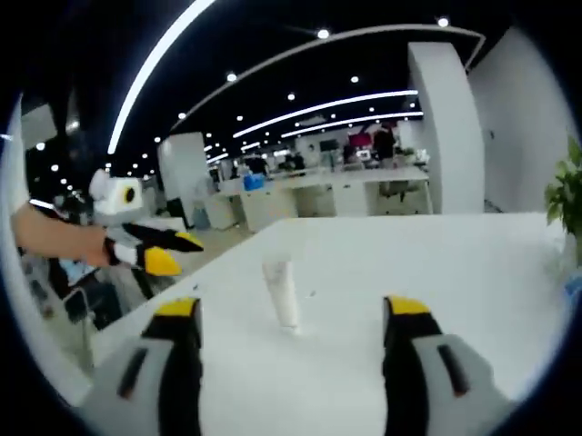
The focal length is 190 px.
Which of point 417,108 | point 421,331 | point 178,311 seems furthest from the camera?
point 417,108

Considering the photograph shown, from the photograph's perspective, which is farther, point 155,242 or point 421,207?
point 421,207

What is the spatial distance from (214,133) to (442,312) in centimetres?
600.5

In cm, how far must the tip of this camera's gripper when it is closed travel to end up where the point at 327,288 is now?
36.7

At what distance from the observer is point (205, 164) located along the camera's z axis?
4.547m

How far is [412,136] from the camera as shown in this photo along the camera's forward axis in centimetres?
468.1

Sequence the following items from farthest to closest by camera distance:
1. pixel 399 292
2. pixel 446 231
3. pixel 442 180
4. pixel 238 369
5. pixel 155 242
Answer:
pixel 442 180
pixel 446 231
pixel 399 292
pixel 238 369
pixel 155 242

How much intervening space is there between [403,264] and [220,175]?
5.137m

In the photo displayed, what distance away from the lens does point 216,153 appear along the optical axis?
5151mm

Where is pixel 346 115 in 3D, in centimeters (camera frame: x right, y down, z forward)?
(164.2, -303.4, 504.8)

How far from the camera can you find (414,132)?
4626 millimetres

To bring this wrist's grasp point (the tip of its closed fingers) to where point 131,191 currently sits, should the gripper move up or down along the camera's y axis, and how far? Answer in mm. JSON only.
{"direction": "up", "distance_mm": 91}

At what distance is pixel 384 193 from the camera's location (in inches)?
118.91

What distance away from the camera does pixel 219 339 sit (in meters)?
0.333

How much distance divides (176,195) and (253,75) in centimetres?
328.0

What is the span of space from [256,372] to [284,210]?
8.593ft

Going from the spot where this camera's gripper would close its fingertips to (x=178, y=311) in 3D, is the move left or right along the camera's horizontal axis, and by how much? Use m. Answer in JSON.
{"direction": "left", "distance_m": 0.073}

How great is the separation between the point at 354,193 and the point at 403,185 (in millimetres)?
1270

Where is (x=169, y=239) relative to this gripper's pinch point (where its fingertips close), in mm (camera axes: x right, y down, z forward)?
(-189, -21, 107)

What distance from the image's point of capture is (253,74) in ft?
9.102

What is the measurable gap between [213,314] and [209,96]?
3.689 meters

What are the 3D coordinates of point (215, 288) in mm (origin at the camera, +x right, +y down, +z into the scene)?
(-245, 233, 542)

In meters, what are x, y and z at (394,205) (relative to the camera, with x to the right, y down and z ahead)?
(1.723, -0.168, 2.880)

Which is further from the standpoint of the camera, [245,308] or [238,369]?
[245,308]

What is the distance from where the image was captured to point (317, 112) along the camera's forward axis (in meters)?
4.971

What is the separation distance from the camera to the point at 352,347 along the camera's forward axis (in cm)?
27.0

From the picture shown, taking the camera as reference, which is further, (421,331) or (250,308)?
(250,308)
